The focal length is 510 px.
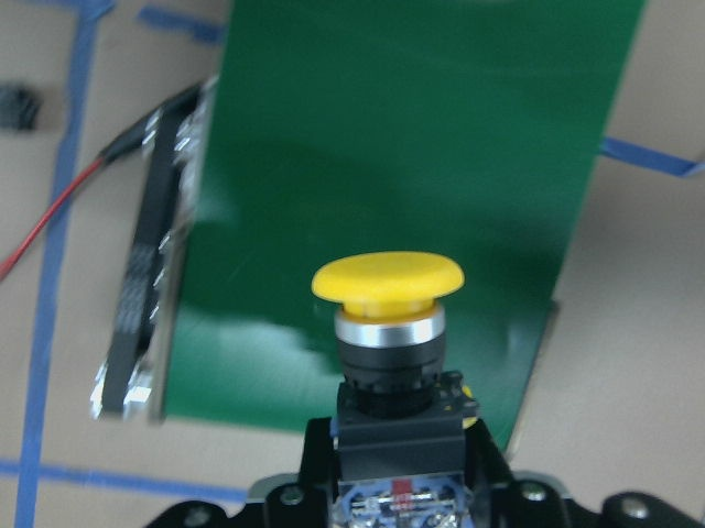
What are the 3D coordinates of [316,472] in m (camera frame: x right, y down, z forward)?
(-0.009, 0.051, 0.125)

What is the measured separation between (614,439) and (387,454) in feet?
0.841

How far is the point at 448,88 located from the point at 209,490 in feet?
0.836

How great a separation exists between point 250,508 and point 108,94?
211mm

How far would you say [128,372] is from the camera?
0.204m

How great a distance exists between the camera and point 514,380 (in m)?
0.219

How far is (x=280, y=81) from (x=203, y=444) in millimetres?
209

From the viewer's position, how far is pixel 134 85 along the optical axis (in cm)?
24.4

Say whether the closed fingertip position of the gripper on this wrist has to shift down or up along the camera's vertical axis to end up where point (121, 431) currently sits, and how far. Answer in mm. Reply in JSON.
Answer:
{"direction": "down", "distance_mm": 35}

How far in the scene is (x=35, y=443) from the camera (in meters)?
0.278

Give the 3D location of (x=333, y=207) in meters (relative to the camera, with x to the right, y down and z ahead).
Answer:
(-0.008, -0.022, 0.194)

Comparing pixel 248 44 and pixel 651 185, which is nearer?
pixel 248 44

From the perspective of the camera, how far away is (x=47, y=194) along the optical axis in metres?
0.250

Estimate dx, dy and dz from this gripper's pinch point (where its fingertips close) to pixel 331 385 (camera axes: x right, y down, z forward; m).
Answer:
(-0.023, -0.008, 0.050)

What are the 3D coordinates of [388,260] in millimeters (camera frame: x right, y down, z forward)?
(9, -2, 145)

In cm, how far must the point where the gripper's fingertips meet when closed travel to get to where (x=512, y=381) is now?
8.0

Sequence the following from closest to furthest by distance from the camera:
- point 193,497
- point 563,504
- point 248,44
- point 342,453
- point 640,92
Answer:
point 563,504 → point 342,453 → point 248,44 → point 640,92 → point 193,497

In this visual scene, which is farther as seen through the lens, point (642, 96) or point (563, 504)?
point (642, 96)

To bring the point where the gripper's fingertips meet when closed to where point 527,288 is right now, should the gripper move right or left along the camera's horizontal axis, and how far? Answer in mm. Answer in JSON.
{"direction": "right", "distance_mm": 58}

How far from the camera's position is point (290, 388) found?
208 millimetres

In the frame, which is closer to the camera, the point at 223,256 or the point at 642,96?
the point at 223,256

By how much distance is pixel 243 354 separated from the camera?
0.203 m

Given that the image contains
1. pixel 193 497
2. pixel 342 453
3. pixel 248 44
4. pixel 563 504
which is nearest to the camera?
pixel 563 504

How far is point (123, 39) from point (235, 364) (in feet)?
0.532

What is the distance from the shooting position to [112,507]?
11.51 inches

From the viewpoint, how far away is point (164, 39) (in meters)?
0.241

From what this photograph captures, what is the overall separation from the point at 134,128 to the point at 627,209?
0.874 feet
